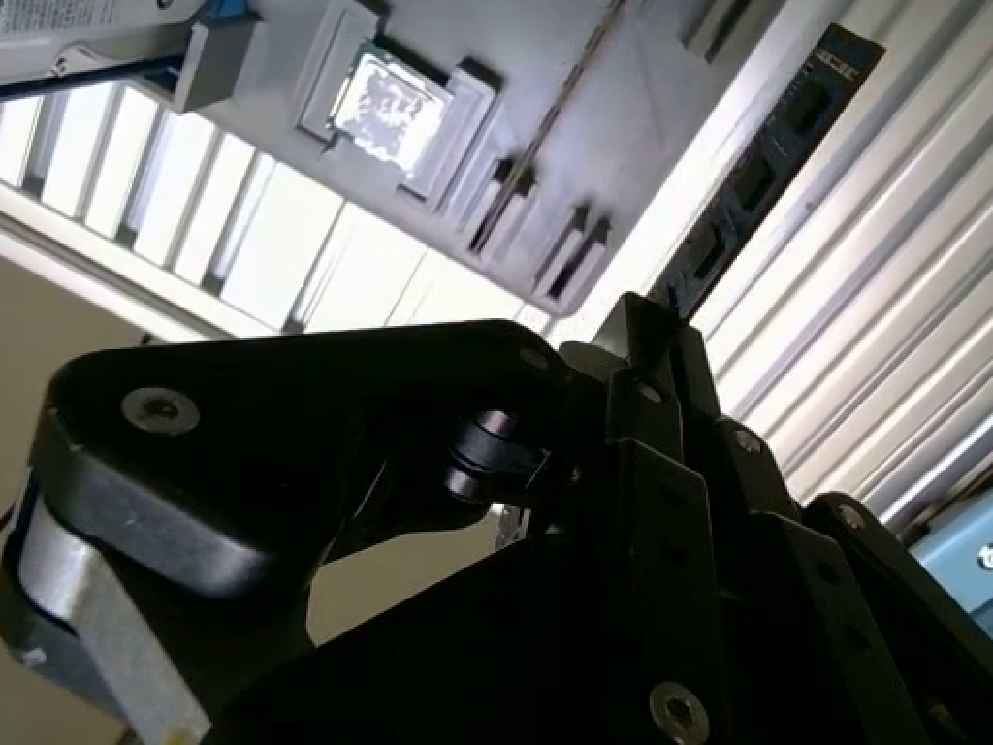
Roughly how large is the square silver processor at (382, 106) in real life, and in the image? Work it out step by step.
True span ~ 3.7 cm
Opposite edges: (346, 86), (435, 137)
Span in pixels = sqrt((435 - 346)**2 + (137 - 86)**2) = 103 px
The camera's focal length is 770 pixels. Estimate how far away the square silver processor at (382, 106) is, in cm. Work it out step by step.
Distance = focal length * true span / span in pixels = 770 * 3.7 / 103 = 27.7 cm
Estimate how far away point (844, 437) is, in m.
0.37
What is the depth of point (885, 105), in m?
0.29
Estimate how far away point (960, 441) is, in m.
0.37
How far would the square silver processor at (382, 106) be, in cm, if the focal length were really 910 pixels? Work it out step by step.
Distance = focal length * true span / span in pixels = 910 * 3.7 / 103 = 32.7 cm
